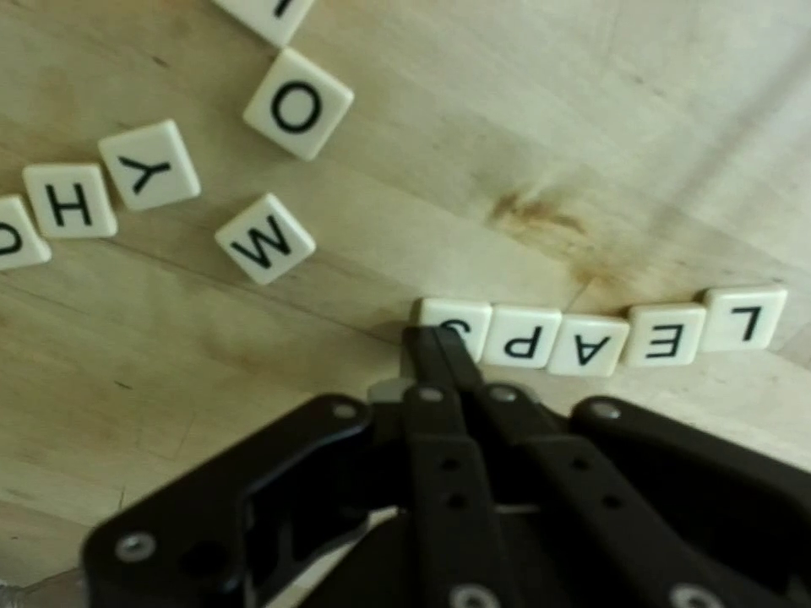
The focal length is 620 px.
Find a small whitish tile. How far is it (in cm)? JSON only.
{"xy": [263, 239], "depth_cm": 15.5}
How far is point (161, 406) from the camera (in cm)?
19.3
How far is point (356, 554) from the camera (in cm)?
8.7
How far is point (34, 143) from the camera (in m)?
0.148
